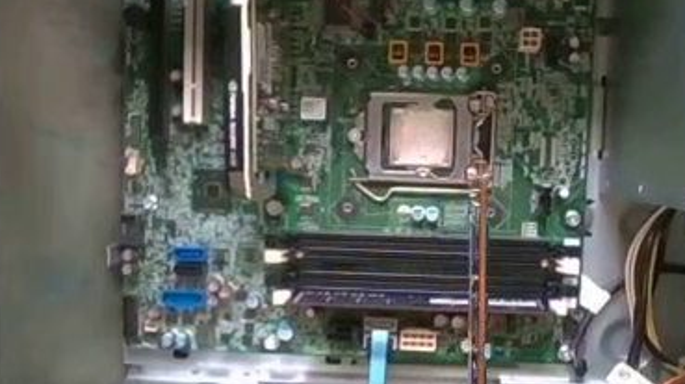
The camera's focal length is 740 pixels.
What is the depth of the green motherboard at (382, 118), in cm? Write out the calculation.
Actual size ≈ 24.3 cm
Endpoints: (125, 108), (589, 127)
Apparent size = sqrt((589 - 125)^2 + (127 - 108)^2) = 464 px
Distance = focal length * actual size / apparent size = 740 * 24.3 / 464 = 38.8 cm
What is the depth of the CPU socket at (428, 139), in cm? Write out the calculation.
Actual size ≈ 6.6 cm
Endpoints: (364, 139), (492, 139)
Apparent size = 492 - 364 = 128 px
Distance = focal length * actual size / apparent size = 740 * 6.6 / 128 = 38.2 cm
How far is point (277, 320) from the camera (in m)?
0.393
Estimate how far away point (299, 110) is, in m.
0.384
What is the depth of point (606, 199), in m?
0.394
